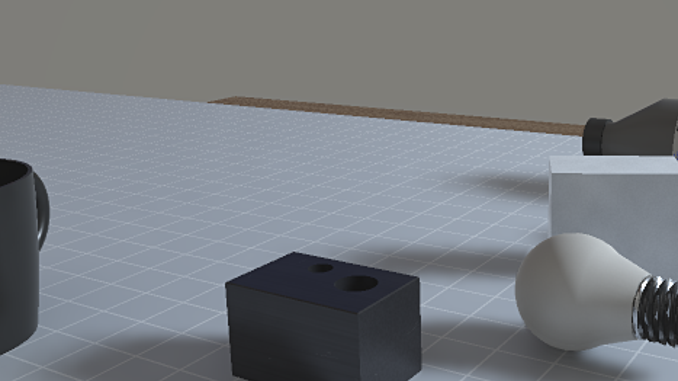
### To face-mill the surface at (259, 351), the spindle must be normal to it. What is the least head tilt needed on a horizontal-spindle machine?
0 deg

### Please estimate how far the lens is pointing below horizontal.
15 deg

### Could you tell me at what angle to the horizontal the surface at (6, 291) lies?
84 deg

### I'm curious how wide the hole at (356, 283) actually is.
17 mm

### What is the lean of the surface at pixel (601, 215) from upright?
0 deg

